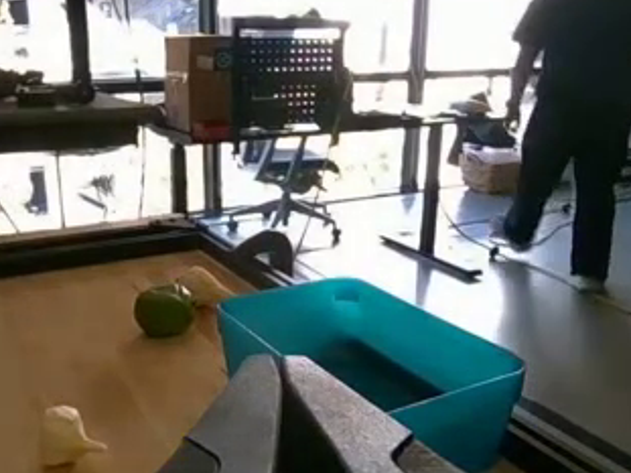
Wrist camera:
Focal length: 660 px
For this photo, is the spot at column 51, row 55 or the spot at column 96, row 238 closer to the camera?
(1) the spot at column 96, row 238
(2) the spot at column 51, row 55
1
For this photo, is the spot at column 352, row 344 or the spot at column 575, row 108 closer to the camera?
(1) the spot at column 352, row 344
(2) the spot at column 575, row 108
1
For this photo, is the spot at column 593, row 415 or the spot at column 242, row 118 closer to the camera?
(1) the spot at column 242, row 118
(2) the spot at column 593, row 415
2
How far into the scene is the spot at column 341, row 467, counting from the camera?
(1) 0.41 metres
(2) 0.23 metres
(3) 0.07 metres
(4) 0.13 metres
3
What's the distance between the spot at column 96, row 238 and the spot at column 51, row 55?
(1) 2.71 metres
(2) 1.07 metres
(3) 1.70 metres
(4) 4.31 metres
1
Kindly provide the distance between the spot at column 242, row 118 and the spot at column 352, row 344.
(1) 2.07 metres
(2) 3.35 metres
1
